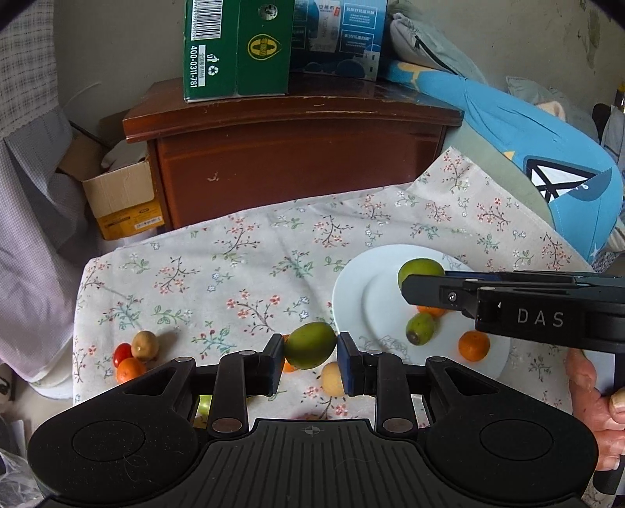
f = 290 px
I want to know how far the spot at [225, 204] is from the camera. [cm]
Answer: Its depth is about 36.7 cm.
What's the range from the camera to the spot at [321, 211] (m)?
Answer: 0.400 m.
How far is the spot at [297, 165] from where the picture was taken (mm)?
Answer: Depth: 371 mm.
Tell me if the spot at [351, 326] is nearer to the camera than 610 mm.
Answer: Yes.
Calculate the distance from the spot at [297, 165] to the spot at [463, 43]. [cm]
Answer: Around 84.9 cm, point to point.
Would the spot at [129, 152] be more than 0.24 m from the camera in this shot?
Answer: Yes.
